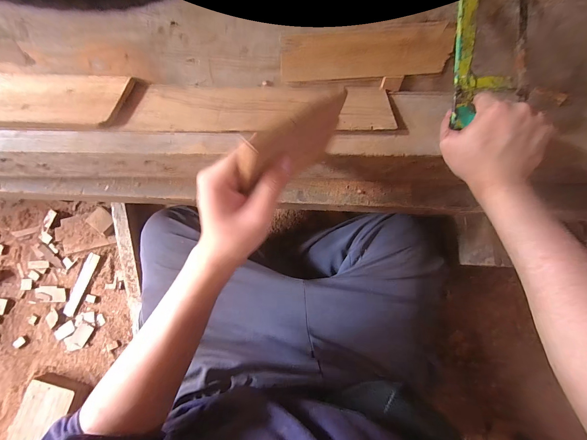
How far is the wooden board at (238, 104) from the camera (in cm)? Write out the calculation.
Edges: (123, 108), (393, 112)
Physical size ≈ 40.2 cm
Apparent size = sqrt((393 - 123)^2 + (112 - 108)^2) = 270 px
Focal length ≈ 270 px
Depth = focal length * physical size / apparent size = 270 * 40.2 / 270 = 40.2 cm
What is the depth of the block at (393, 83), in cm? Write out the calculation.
Edges: (380, 83), (402, 83)
Physical size ≈ 3.4 cm
Apparent size = 402 - 380 = 22 px
Depth = focal length * physical size / apparent size = 270 * 3.4 / 22 = 41.7 cm
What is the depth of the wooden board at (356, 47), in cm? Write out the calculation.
Edges: (280, 61), (453, 45)
Physical size ≈ 26.2 cm
Apparent size = sqrt((453 - 280)^2 + (61 - 45)^2) = 174 px
Depth = focal length * physical size / apparent size = 270 * 26.2 / 174 = 40.7 cm
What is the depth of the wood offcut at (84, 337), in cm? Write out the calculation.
Edges: (91, 325), (77, 348)
Physical size ≈ 6.6 cm
Apparent size = sqrt((91 - 77)^2 + (348 - 325)^2) = 27 px
Depth = focal length * physical size / apparent size = 270 * 6.6 / 27 = 66.0 cm
